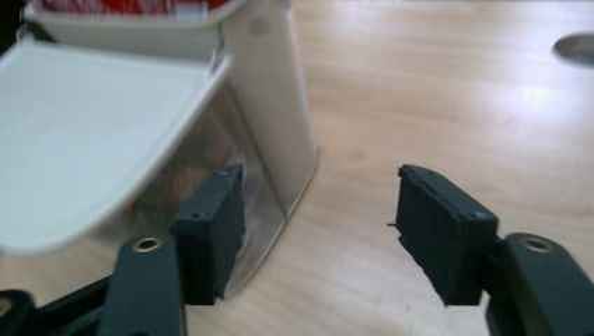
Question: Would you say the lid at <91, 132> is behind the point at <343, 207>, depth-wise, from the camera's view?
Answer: no

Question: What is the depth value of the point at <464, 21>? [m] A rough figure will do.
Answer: 0.31 m or so.

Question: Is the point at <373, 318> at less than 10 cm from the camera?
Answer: no

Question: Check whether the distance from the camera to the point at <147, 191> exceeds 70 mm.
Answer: yes

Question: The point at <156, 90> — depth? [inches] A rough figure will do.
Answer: Maybe 5 in.

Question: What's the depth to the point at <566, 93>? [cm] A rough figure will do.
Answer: 22 cm.

